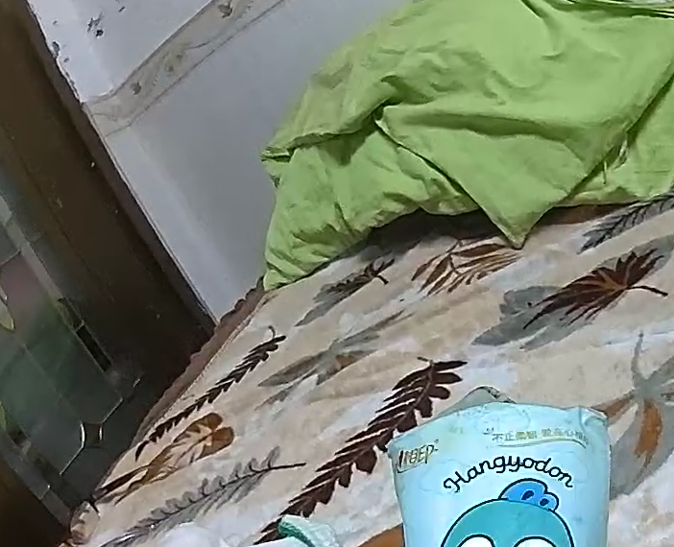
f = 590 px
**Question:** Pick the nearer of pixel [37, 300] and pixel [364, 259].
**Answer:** pixel [364, 259]

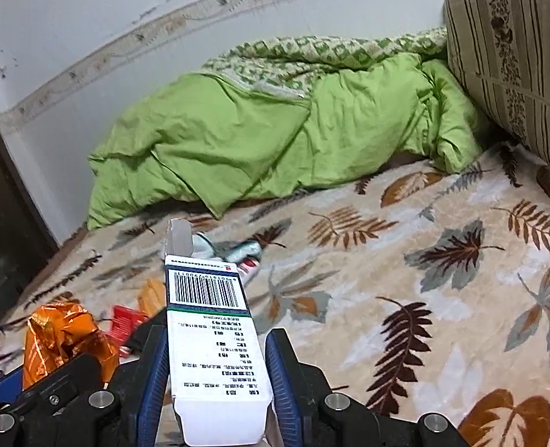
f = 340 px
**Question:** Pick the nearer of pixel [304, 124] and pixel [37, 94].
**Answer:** pixel [304, 124]

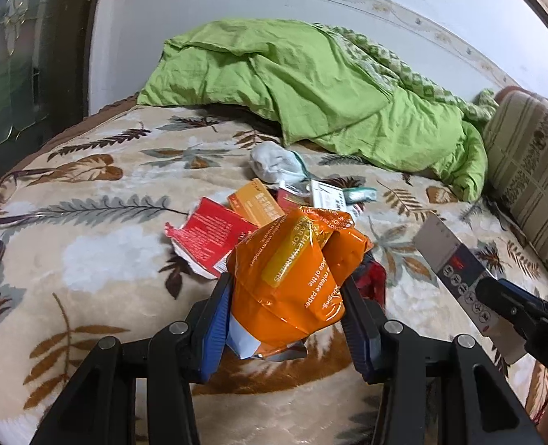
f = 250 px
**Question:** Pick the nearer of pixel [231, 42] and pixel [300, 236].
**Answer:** pixel [300, 236]

